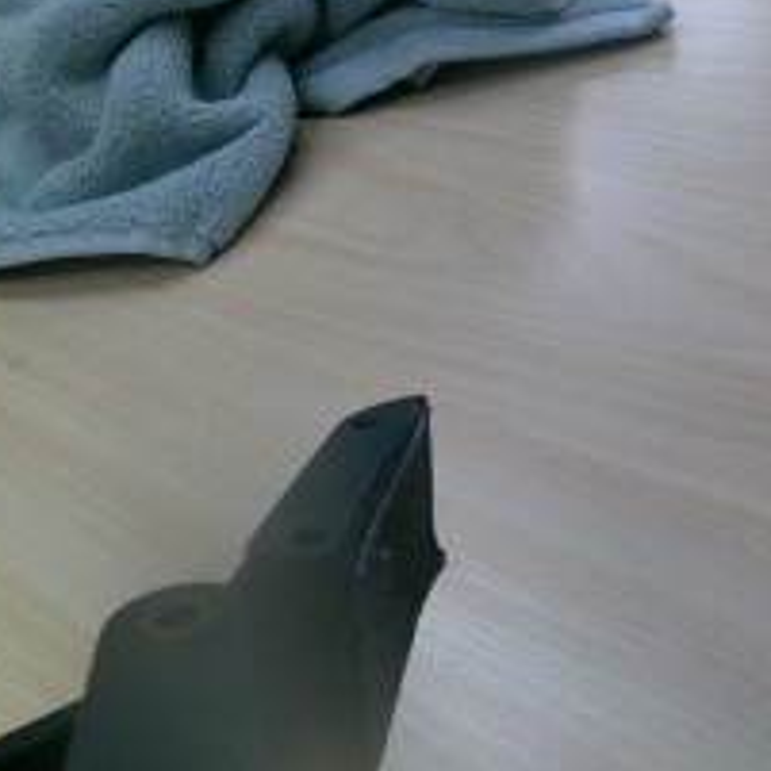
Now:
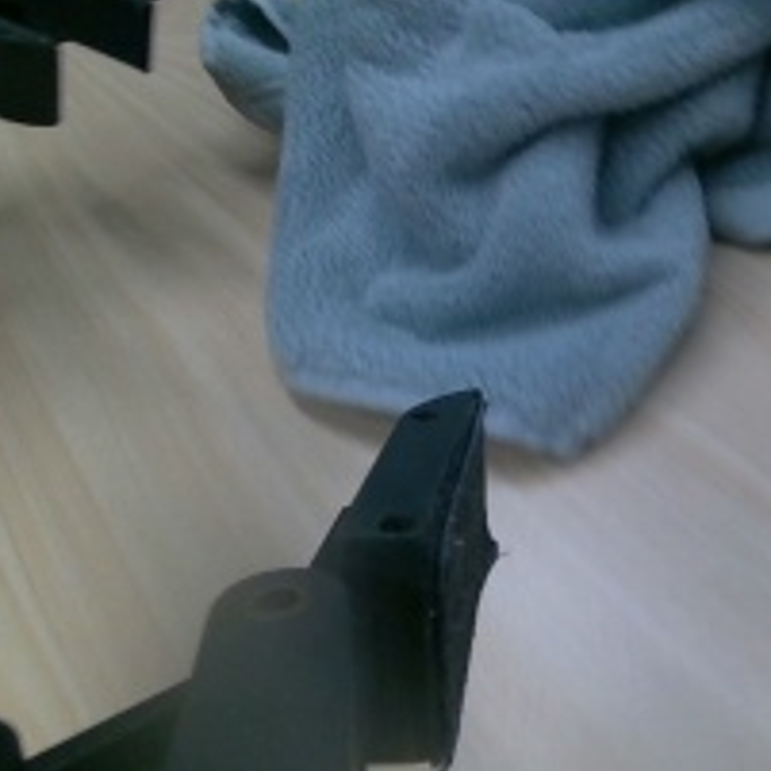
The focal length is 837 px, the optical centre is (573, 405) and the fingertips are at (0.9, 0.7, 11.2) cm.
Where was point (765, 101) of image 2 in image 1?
[325, 3]
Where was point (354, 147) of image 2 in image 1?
out of view
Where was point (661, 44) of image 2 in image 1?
out of view
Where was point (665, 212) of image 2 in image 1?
[255, 84]
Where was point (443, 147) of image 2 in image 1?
[52, 48]
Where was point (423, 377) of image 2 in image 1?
[67, 223]
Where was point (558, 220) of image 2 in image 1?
[157, 85]
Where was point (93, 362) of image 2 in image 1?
out of view
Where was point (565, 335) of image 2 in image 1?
[180, 172]
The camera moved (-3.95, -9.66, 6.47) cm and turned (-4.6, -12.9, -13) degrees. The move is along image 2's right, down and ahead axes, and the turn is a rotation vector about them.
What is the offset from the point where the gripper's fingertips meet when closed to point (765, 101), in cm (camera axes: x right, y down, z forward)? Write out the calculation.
Match in image 1: (325, 3)
Lens distortion: small
Without the rotation = (325, 3) rotated by (4.6, 12.9, 13) degrees = (617, -95)
Shift in y = -95 − 101 = -196 px
Pixels from centre = -95 − 405 = -500 px
Depth = (focal length × move down − pixels from centre × move ahead) / shift = (837 × (-9.66) − (-500) × 6.47) / (-196) = (-8085.42 − (-3235)) / (-196) = -4850.42 / (-196) = 24.7 cm
Right of the camera = (x − centre x) × depth / focal length = (765 − 573) × 24.7 / 837 = 5.7 cm
Down from the camera = (y − centre y) × depth / focal length = (101 − 405) × 24.7 / 837 = -9.0 cm
From the fingertips = (right, down, depth) − fingertips = (5.7, -9.0, 24.7) − (0.9, 0.7, 11.2) = (4.8, -9.7, 13.5) cm
Between the fingers? no
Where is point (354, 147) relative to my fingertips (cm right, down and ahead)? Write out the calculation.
Match in image 1: out of view, so can't triangulate
Depth ≈ 24.4 cm
Right of the camera = (x − centre x) × depth / focal length = (354 − 573) × 24.4 / 837 = -6.4 cm
Down from the camera = (y − centre y) × depth / focal length = (147 − 405) × 24.4 / 837 = -7.5 cm
From the fingertips = (right, down, depth) − fingertips = (-6.4, -7.5, 24.4) − (0.9, 0.7, 11.2) = (-7.3, -8.2, 13.2) cm
Between the fingers? no
